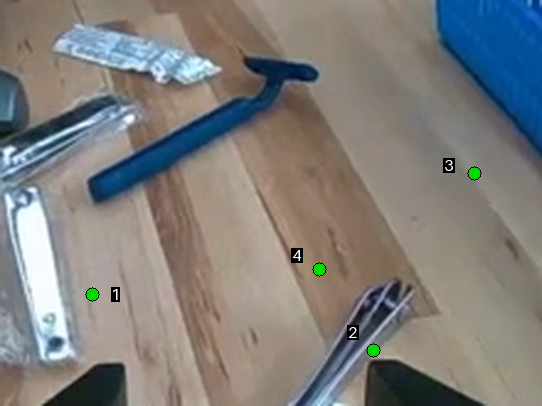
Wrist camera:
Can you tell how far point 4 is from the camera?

Point 4 sits about 29.9 cm away.

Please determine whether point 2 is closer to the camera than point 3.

yes

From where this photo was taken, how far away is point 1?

The depth is 28.3 cm.

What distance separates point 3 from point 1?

About 16.6 cm apart.

